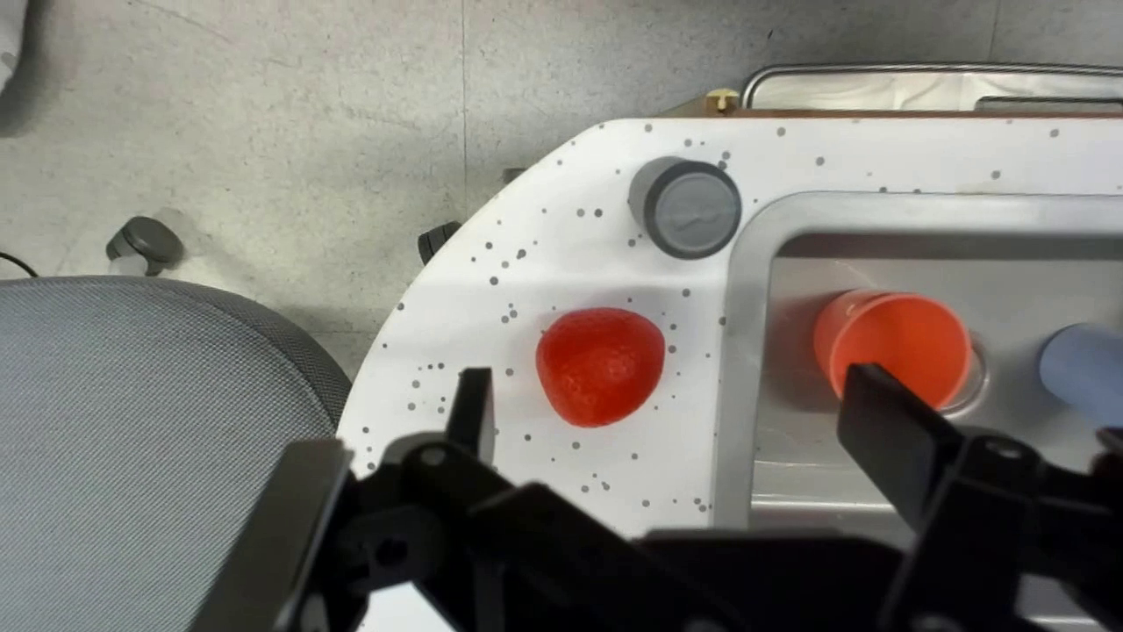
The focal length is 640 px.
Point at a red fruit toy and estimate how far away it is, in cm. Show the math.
Location: (602, 367)
Endpoints: (538, 376), (664, 355)
Apparent size = sqrt((664 - 538)**2 + (376 - 355)**2) = 128 px
Actual size ~ 4.4 cm
Distance = focal length * actual size / apparent size = 640 * 4.4 / 128 = 22.0 cm
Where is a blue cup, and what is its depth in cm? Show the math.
Location: (1083, 369)
Endpoints: (1080, 324), (1080, 412)
Apparent size = 412 - 324 = 88 px
Actual size ~ 4.0 cm
Distance = focal length * actual size / apparent size = 640 * 4.0 / 88 = 29.1 cm
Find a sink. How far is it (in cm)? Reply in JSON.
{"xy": [736, 420], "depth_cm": 24.5}
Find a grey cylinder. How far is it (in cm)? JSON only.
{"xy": [697, 211], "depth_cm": 17.8}
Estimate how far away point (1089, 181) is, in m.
0.23
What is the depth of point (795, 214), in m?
0.23
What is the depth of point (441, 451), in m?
0.12
